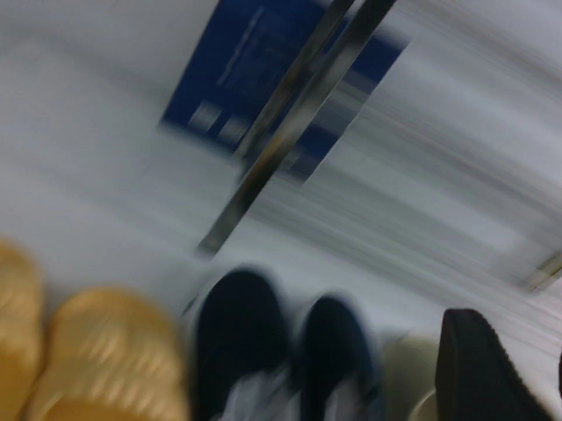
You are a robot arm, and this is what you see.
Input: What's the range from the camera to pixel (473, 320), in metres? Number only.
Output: 0.105
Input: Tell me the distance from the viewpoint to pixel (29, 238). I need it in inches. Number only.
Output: 19.9
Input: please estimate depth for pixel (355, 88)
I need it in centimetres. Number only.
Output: 62.2
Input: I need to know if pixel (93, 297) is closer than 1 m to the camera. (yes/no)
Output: yes
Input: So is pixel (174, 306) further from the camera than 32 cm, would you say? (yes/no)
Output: yes
